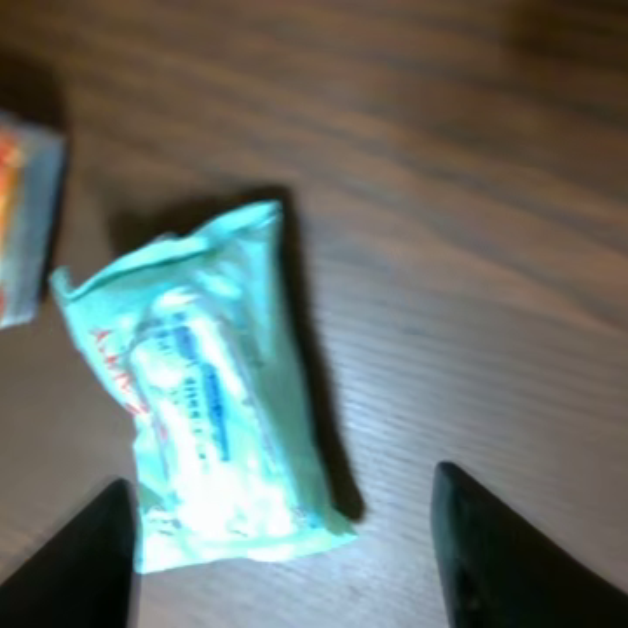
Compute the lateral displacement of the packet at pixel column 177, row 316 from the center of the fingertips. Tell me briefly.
Approximately 28 millimeters to the left.
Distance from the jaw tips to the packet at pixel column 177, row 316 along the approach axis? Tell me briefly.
About 81 millimeters along the axis.
